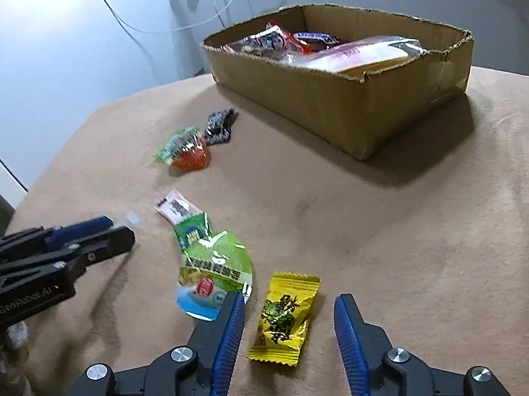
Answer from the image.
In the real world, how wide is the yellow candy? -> Approx. 2.4 cm
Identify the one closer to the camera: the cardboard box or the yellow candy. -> The yellow candy
